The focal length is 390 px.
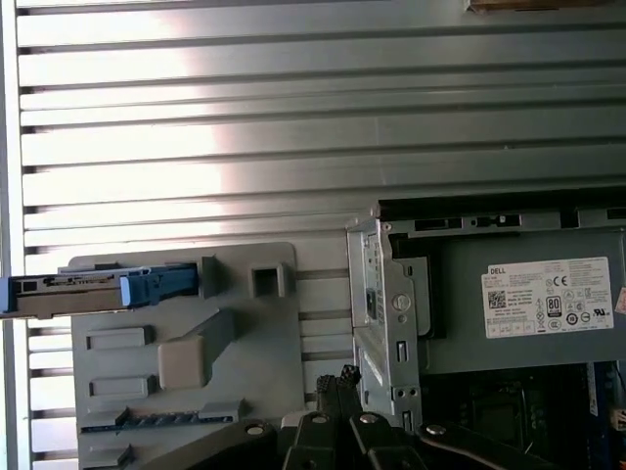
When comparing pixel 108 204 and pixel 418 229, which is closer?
pixel 418 229

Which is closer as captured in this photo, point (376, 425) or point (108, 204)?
point (376, 425)

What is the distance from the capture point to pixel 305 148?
37.9cm

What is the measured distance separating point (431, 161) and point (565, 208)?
176mm

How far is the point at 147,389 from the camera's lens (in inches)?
13.91

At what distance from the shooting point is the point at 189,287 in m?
0.321

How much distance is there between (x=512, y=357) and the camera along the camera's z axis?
225mm

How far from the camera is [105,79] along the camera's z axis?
1.234 feet

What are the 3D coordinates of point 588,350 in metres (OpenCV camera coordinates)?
(0.162, 0.065, 0.226)

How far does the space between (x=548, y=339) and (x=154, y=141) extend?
364 millimetres

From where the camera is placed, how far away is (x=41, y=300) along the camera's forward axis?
22.1 centimetres

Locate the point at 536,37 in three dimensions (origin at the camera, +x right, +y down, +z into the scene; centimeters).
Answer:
(22.5, -20.3, 38.5)

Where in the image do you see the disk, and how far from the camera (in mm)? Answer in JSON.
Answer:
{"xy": [68, 290], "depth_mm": 221}

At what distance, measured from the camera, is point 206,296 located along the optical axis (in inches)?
13.43

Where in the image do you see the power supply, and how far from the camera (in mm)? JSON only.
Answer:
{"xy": [528, 313], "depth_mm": 225}

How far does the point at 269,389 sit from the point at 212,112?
0.273m

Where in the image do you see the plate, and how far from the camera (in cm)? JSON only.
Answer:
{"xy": [285, 343], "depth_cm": 37.0}

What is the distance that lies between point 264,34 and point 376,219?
0.260 m

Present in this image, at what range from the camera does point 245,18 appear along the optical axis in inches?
14.93
